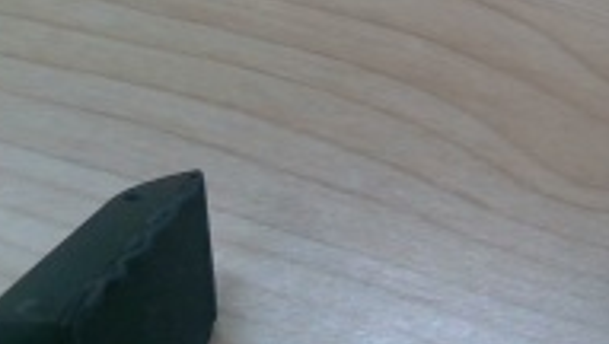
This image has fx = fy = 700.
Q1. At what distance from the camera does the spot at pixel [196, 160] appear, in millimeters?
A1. 124 millimeters

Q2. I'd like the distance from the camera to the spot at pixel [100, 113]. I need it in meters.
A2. 0.13 meters

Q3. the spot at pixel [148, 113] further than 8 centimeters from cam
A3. yes

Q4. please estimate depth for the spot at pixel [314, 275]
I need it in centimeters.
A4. 11 centimeters

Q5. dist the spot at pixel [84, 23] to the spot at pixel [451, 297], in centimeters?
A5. 9 centimeters

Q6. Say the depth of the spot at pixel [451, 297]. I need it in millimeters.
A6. 108 millimeters

